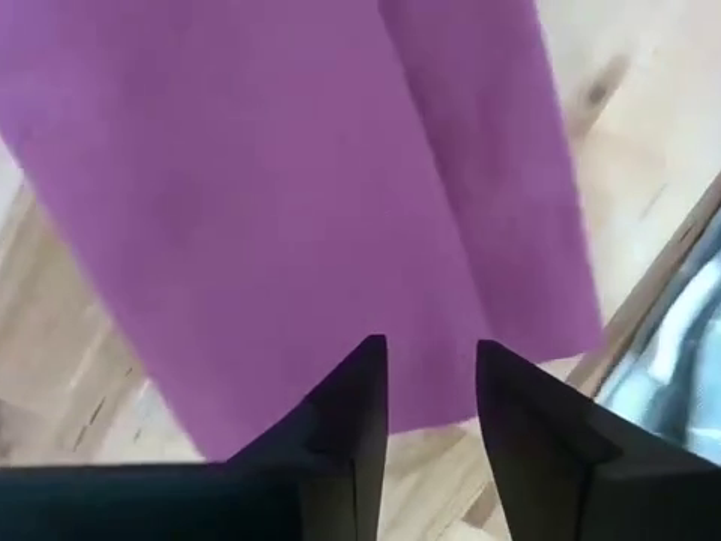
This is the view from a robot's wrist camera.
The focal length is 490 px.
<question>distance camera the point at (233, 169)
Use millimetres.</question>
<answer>I'd estimate 132 mm.</answer>
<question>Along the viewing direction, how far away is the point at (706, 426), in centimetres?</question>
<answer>Around 14.3 cm.</answer>
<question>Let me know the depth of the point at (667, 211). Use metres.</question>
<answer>0.147 m.</answer>
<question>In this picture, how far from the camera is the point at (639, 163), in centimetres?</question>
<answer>Its depth is about 14.3 cm.</answer>
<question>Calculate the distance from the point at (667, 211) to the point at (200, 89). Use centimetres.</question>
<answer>I'd say 14.3 cm.</answer>
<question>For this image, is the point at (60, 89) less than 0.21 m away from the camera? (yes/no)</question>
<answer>yes</answer>
